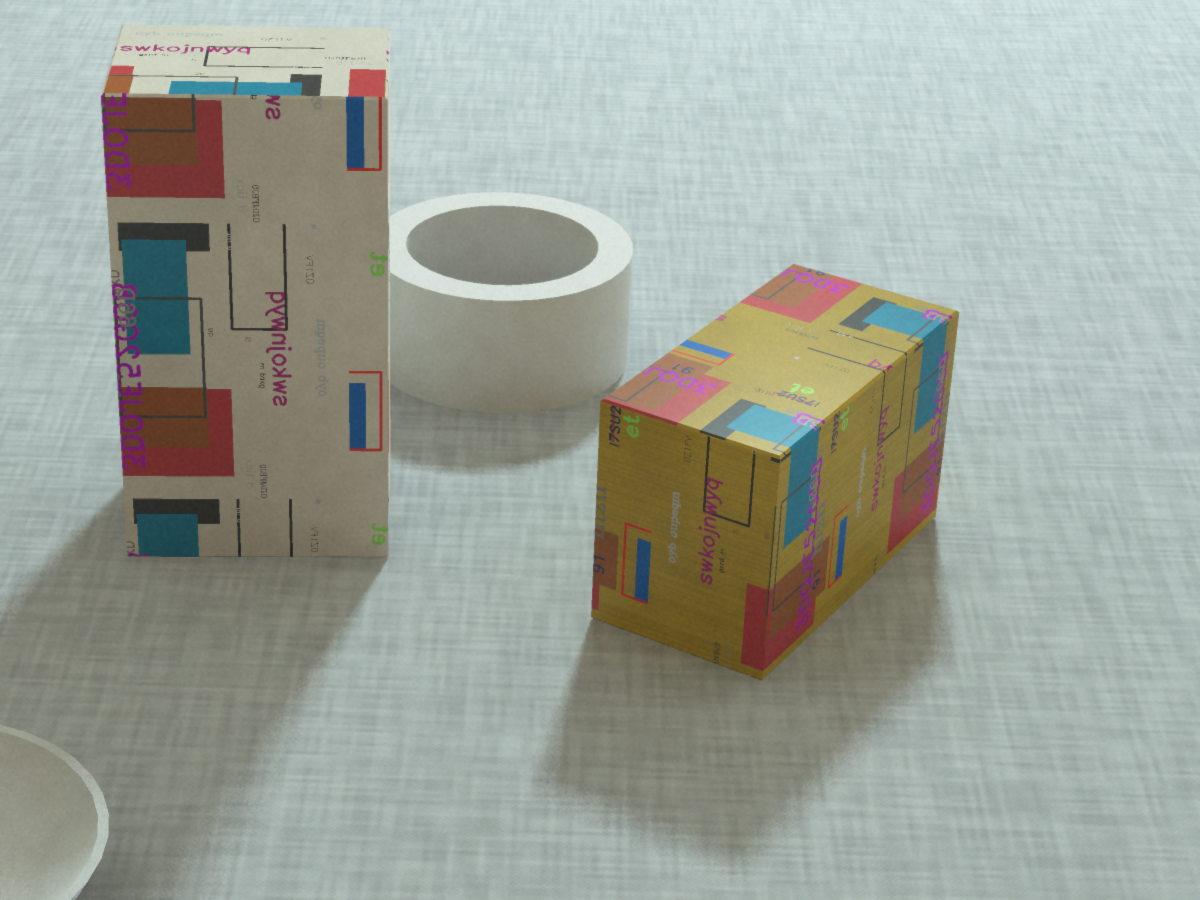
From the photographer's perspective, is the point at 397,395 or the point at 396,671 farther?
the point at 397,395

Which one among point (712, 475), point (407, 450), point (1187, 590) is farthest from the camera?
point (407, 450)

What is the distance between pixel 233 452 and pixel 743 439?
7.16 inches

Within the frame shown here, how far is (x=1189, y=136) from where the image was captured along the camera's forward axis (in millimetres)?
1286

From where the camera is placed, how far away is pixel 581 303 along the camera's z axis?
3.262 ft

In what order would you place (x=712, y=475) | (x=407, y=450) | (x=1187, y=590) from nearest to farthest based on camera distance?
(x=712, y=475) < (x=1187, y=590) < (x=407, y=450)

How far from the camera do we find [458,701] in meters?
0.832

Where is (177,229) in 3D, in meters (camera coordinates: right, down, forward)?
(-0.137, -0.071, 0.843)

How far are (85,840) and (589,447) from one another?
310 millimetres

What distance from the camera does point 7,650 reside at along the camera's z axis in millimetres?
848

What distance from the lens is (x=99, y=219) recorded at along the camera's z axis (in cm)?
115.0

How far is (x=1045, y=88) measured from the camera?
1.337 meters

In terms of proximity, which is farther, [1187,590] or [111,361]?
[111,361]

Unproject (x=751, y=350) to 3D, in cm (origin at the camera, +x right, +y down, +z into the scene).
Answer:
(5.1, -3.3, 87.2)

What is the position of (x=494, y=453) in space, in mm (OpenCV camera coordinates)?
(-40, 1, 976)

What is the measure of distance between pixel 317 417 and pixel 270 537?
50 mm

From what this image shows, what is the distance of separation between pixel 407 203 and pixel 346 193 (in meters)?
0.339

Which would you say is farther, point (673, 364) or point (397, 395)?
point (397, 395)

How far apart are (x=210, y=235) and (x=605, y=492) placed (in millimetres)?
153

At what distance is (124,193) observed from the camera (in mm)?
836

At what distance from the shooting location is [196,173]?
834mm

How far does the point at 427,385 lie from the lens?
39.66 inches

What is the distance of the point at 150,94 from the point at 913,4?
712 mm
